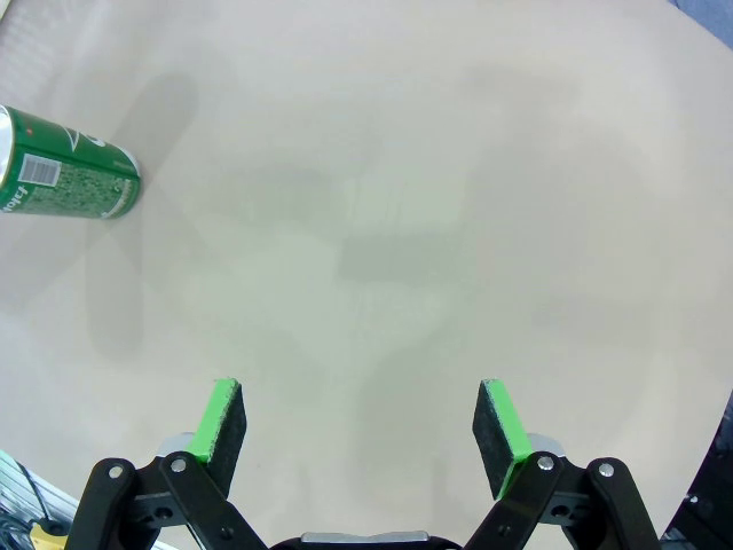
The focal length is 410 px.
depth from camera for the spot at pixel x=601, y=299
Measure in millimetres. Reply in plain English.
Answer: From the viewpoint of this photo, the spot at pixel x=601, y=299 is 266 millimeters away.
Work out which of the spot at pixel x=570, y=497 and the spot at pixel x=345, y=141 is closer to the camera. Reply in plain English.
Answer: Of the spot at pixel x=345, y=141 and the spot at pixel x=570, y=497, the one nearer the lens is the spot at pixel x=570, y=497.
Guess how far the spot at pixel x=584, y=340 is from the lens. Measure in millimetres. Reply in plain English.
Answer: From where the picture was taken, the spot at pixel x=584, y=340 is about 269 millimeters away.
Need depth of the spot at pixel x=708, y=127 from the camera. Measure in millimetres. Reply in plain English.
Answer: The picture puts the spot at pixel x=708, y=127 at a depth of 251 millimeters.
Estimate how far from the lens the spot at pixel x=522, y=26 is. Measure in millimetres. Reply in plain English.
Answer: In this image, the depth of the spot at pixel x=522, y=26 is roughly 246 millimeters.
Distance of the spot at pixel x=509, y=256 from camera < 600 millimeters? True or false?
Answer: true
